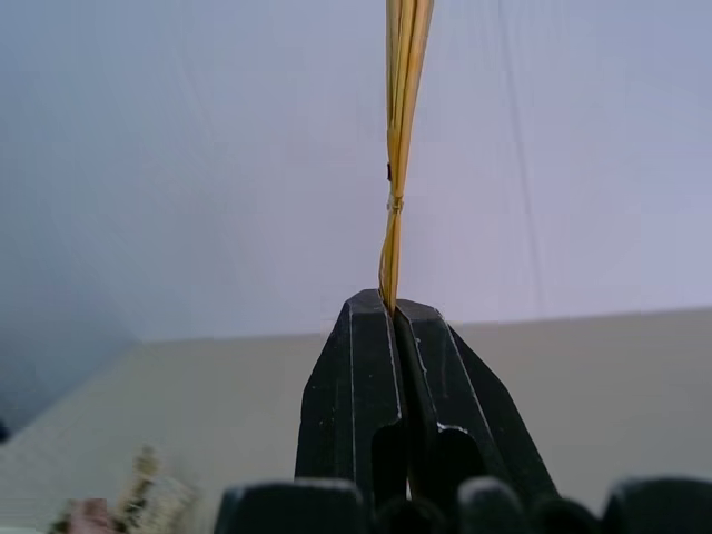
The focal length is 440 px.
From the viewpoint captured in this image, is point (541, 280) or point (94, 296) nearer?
point (541, 280)

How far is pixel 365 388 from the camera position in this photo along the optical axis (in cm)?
6.2

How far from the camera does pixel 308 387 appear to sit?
6.8 cm

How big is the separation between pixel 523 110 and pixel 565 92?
4.6 centimetres

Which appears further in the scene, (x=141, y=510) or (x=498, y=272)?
(x=498, y=272)

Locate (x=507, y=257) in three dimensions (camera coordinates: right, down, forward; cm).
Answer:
(20.8, -1.2, 57.7)

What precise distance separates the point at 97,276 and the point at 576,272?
841 millimetres

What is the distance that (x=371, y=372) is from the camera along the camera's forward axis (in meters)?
0.065

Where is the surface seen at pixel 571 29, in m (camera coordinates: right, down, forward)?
(0.232, -0.249, 0.455)

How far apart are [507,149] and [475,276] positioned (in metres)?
0.173

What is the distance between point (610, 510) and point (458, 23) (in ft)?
1.754

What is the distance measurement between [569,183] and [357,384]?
537 millimetres

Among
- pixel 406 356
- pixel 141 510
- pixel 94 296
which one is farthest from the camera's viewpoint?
pixel 94 296

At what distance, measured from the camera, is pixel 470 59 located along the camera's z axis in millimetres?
495

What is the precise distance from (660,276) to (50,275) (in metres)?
1.056

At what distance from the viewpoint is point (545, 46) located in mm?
468

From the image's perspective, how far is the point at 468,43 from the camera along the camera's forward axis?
1.604ft

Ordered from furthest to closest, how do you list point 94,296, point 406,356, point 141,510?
1. point 94,296
2. point 141,510
3. point 406,356

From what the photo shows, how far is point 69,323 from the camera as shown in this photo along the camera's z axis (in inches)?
36.38

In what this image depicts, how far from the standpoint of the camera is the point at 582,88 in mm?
475

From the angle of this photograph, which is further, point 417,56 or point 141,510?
point 141,510

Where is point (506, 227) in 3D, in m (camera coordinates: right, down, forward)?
(0.201, -0.050, 0.562)

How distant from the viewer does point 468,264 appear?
597mm
